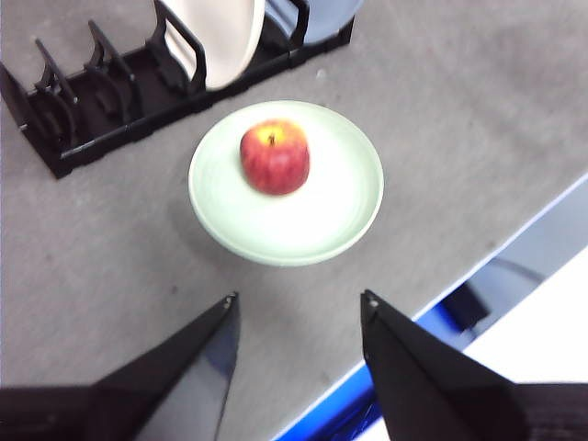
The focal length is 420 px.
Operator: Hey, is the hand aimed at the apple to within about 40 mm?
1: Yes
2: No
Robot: 1
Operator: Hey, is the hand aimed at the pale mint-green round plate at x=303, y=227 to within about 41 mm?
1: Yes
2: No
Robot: 2
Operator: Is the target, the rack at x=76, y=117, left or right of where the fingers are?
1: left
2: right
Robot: 1
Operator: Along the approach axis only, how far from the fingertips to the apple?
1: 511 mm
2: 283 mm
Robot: 2
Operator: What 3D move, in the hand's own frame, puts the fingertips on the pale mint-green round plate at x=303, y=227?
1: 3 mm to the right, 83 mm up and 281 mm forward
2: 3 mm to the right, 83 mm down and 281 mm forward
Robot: 2
